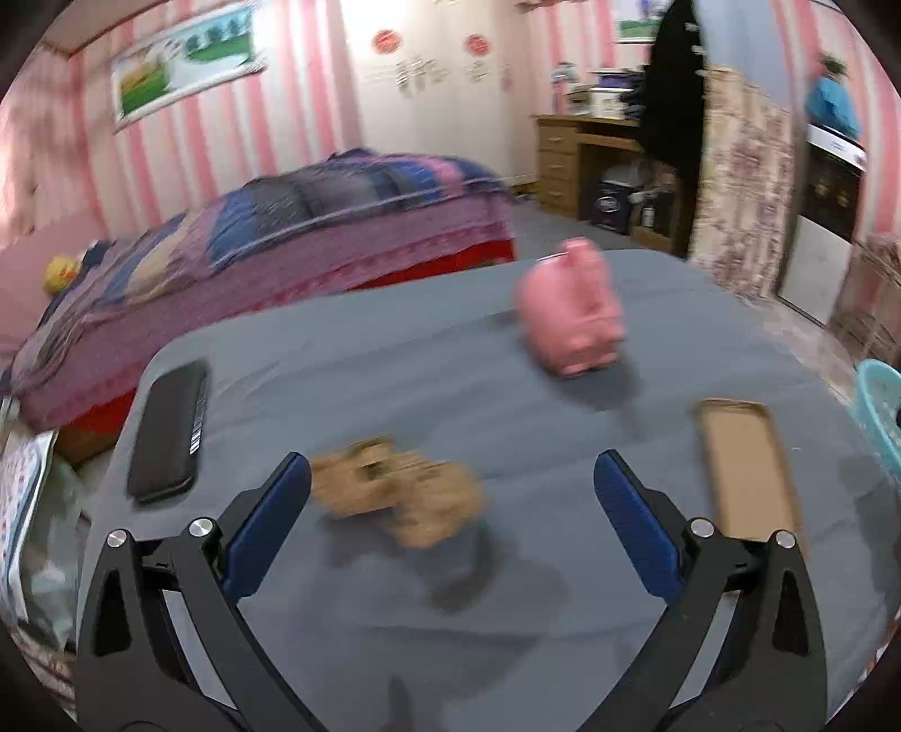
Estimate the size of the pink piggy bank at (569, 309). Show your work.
Physical span ≈ 8.9 cm
Edge pixels: (552, 256), (590, 369)
Span in the image = √((590 - 552)² + (369 - 256)²) = 119 px
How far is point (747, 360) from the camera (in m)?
0.24
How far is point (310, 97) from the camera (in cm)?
204.5
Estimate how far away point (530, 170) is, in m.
2.74
